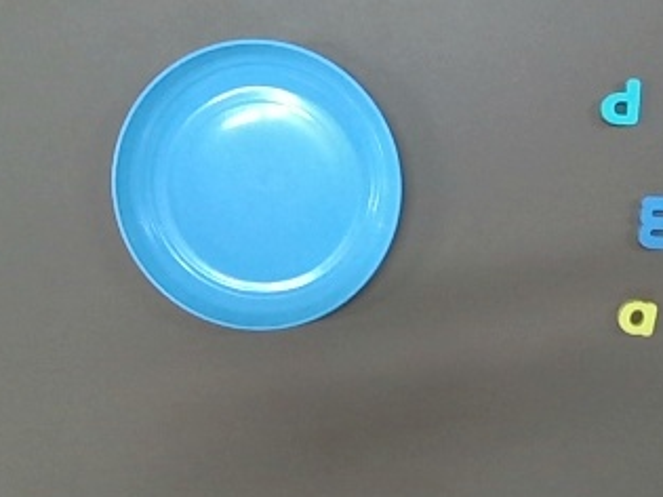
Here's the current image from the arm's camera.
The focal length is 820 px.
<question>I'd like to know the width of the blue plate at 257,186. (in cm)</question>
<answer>19.9</answer>
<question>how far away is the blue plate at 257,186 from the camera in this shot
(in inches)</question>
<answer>22.5</answer>
